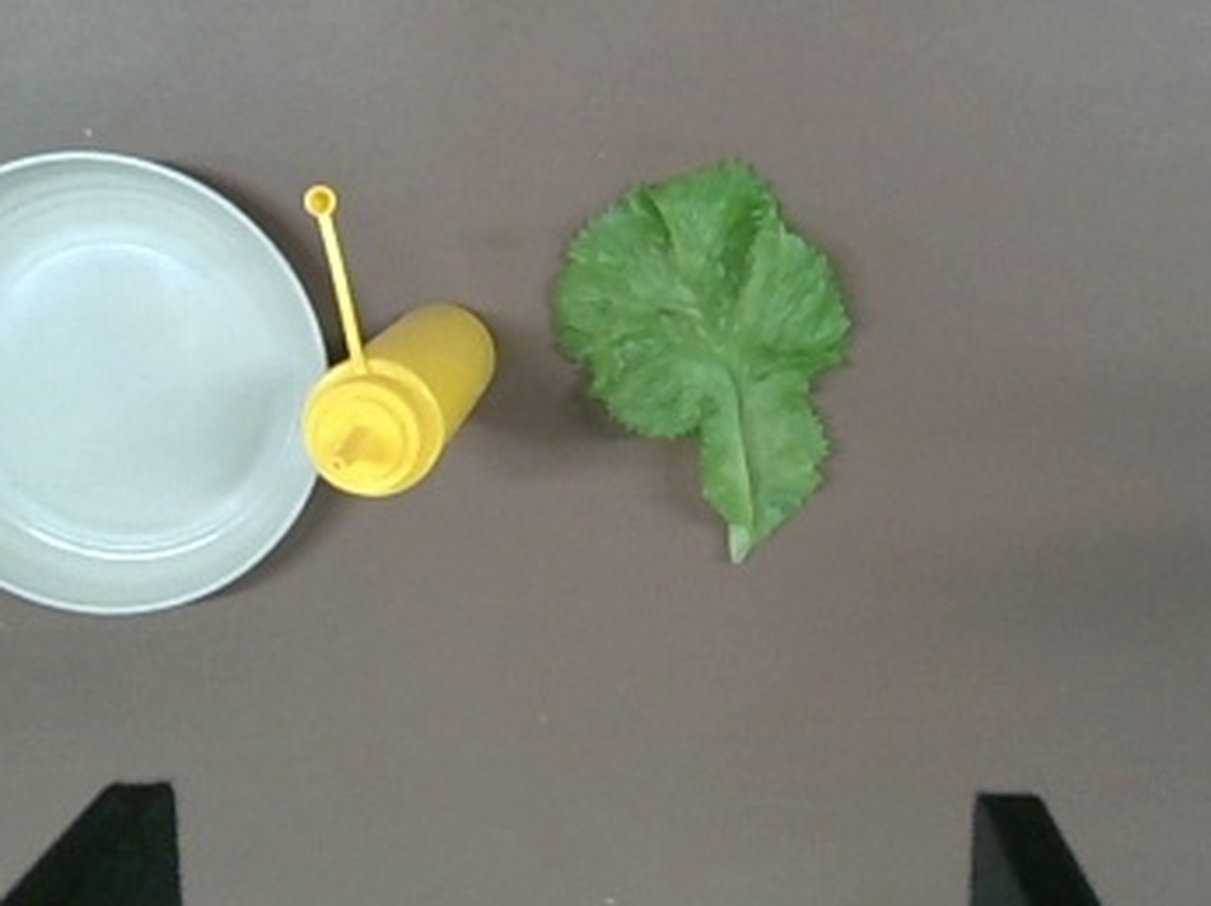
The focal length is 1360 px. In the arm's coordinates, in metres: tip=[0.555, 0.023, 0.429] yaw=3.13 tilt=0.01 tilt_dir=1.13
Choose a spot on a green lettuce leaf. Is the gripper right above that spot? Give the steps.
Green lettuce leaf: pixel (705, 316)
Where the gripper would land: (646, 350)
Gap right in the image ~ 0.025 m
Gap up in the image ~ 0.014 m
Image right, in the arm's axes = (cos(yaw), sin(yaw)) = (cos(3.13), sin(3.13)) = (-1.000, 0.012)
Image up, in the arm's axes = (-sin(yaw), cos(yaw)) = (-0.012, -1.000)
Move = gap right * image right + gap up * image up = 0.025 * (-1.000, 0.012) + 0.014 * (-0.012, -1.000) = (-0.025, -0.014) m
Goal = tip + move = (0.555, 0.023) + (-0.025, -0.014) = (0.530, 0.009) m
Length of the move = sqrt((-0.025)**2 + (-0.014)**2) = 0.029 m
Lined up (within 0.02 m)? 0.029 >= 0.02, so no
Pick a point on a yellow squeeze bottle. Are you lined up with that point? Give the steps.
Yellow squeeze bottle: pixel (383, 414)
Where the gripper would land: (646, 350)
Gap right in the image ~ -0.083 m
Gap up in the image ~ -0.001 m
Image right, in the arm's axes = (cos(yaw), sin(yaw)) = (cos(3.13), sin(3.13)) = (-1.000, 0.012)
Image up, in the arm's axes = (-sin(yaw), cos(yaw)) = (-0.012, -1.000)
Move = gap right * image right + gap up * image up = -0.083 * (-1.000, 0.012) + (-0.001) * (-0.012, -1.000) = (0.083, 0.000) m
Goal = tip + move = (0.555, 0.023) + (0.083, 0.000) = (0.638, 0.023) m
Length of the move = sqrt(0.083**2 + 0.000**2) = 0.083 m
Lined up (within 0.02 m)? 0.083 >= 0.02, so no
